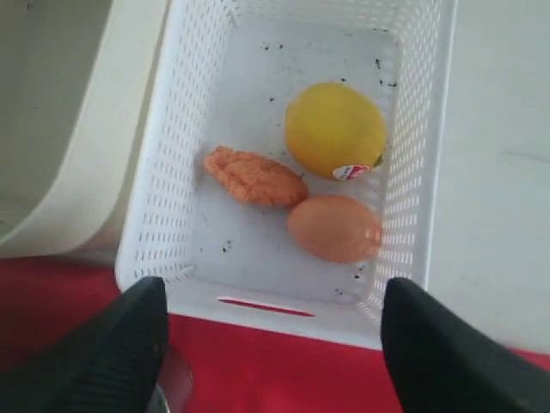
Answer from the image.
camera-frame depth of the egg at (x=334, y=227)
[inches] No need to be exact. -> 10
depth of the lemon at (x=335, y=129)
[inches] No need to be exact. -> 10
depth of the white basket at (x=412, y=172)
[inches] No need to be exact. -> 9
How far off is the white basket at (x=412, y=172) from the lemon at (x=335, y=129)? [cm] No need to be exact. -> 5
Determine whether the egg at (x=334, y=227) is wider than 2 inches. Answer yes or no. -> no
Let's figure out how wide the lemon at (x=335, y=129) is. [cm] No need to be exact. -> 6
